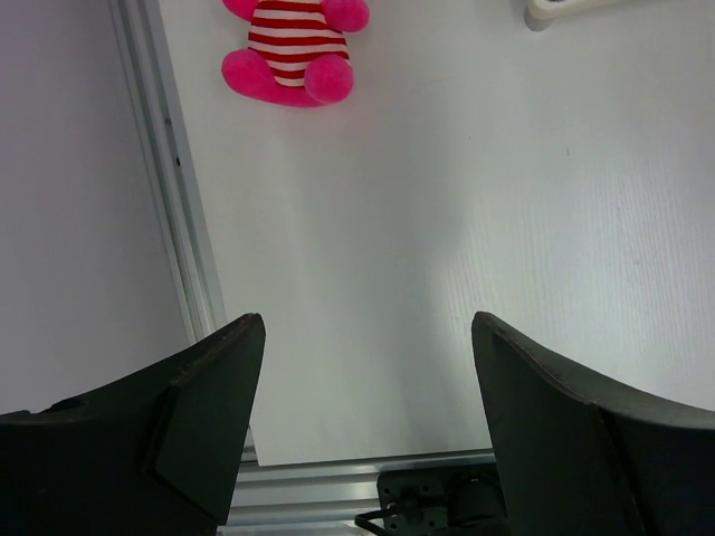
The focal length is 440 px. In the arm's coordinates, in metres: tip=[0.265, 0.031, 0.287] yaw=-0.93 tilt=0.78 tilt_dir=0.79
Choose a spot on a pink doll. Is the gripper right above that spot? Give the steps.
Pink doll: pixel (294, 64)
Spot straight below the gripper: (411, 260)
Error right in the image ≈ -0.090 m
Error up in the image ≈ 0.163 m
Image right, in the arm's axes = (cos(yaw), sin(yaw)) = (cos(-0.93), sin(-0.93)) = (0.598, -0.802)
Image up, in the arm's axes = (-sin(yaw), cos(yaw)) = (0.802, 0.598)
Move = error right * image right + error up * image up = -0.090 * (0.598, -0.802) + 0.163 * (0.802, 0.598) = (0.077, 0.170) m
Goal = tip + move = (0.265, 0.031) + (0.077, 0.170) = (0.342, 0.201) m
Length of the move = sqrt(0.077^2 + 0.170^2) = 0.187 m
Lined up (within 0.02 m)? 0.187 >= 0.02, so no
